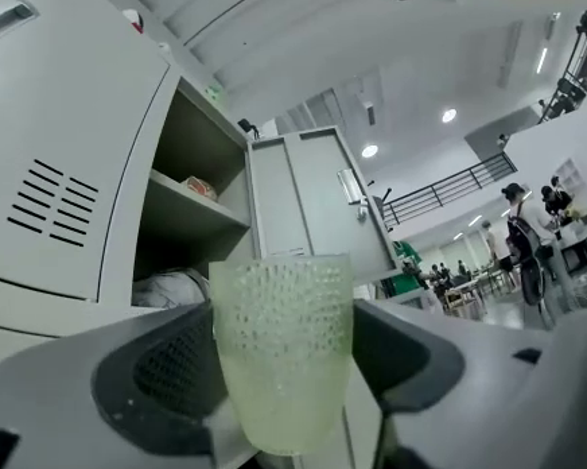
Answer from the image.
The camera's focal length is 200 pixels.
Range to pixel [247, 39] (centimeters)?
95.8 centimeters
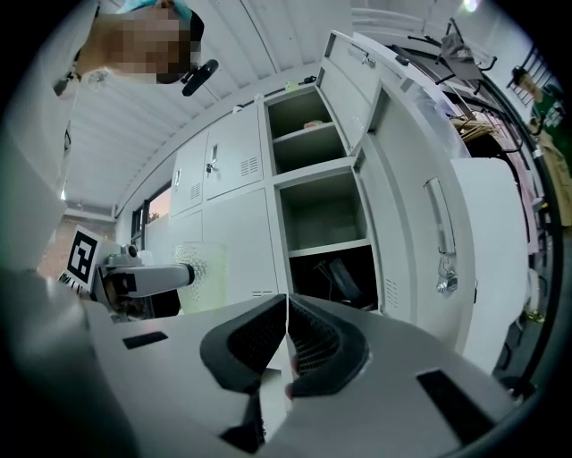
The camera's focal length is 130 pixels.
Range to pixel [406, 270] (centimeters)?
18.0 centimeters
